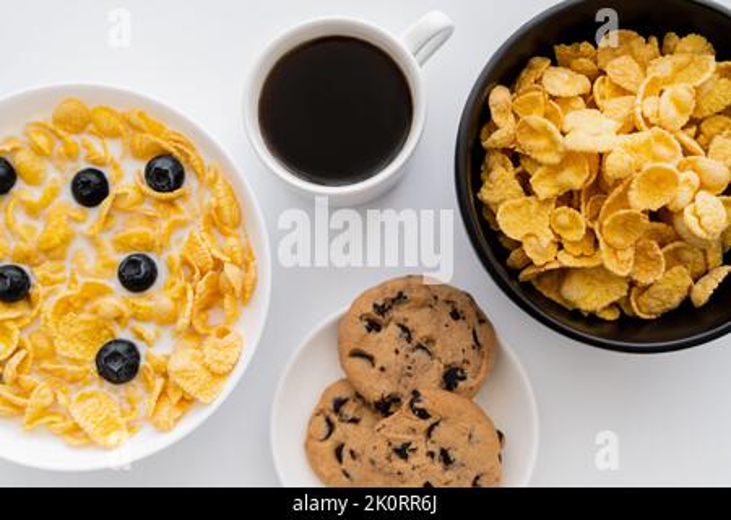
Operator: The white cup at pixel (380, 39) less wide than 15 centimetres? True or false?
Robot: True
Operator: For a 10 centimetres opening, is the black coffee in cup at pixel (335, 111) narrow enough? True or false?
Robot: True
Operator: How long is the golden corn flake at pixel (663, 293) in actual size? Reply in plain English.
Robot: My estimate is 3.0 centimetres.
Operator: What's the depth of the black coffee in cup at pixel (335, 111) in this frame? Reply in plain English.
Robot: 69.8 centimetres, roughly.
Operator: would the blueberry at pixel (117, 361) be more than 0.9 centimetres across
True or false?
Robot: True
Operator: Estimate the true distance between the black coffee in cup at pixel (335, 111) and the golden corn flake at pixel (663, 293). Reply in plain English.
Robot: I get 18.0 centimetres.
Operator: please estimate depth for the white plate at pixel (327, 369)
Reply in plain English.
Robot: I'd say 75.4 centimetres.
Operator: Using depth, how far is the white cup at pixel (380, 39) from the blueberry at pixel (117, 361)? Reply in plain English.
Robot: Just about 20.5 centimetres.
